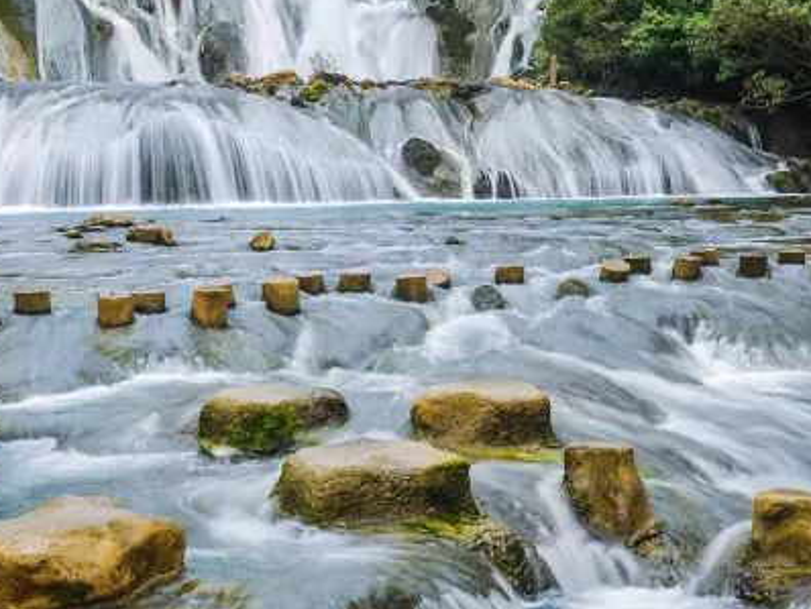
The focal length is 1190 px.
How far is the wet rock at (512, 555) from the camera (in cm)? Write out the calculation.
Opposite edges: (477, 523), (546, 592)
Physical span ≈ 32.4 cm
Span in the image = √((546 - 477)² + (592 - 523)²) = 98 px
Depth = focal length · physical span / span in the image = 1190 · 32.4 / 98 = 393.4 cm
